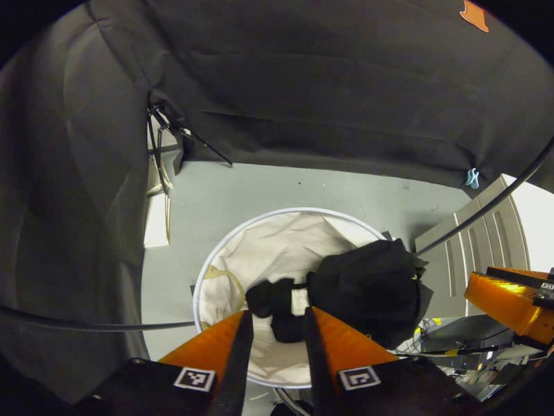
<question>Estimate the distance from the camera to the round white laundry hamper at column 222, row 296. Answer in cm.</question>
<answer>roughly 36 centimeters</answer>
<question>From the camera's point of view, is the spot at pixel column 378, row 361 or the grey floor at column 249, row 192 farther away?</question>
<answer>the grey floor at column 249, row 192</answer>
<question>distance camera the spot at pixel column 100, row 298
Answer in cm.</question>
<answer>roughly 54 centimeters</answer>
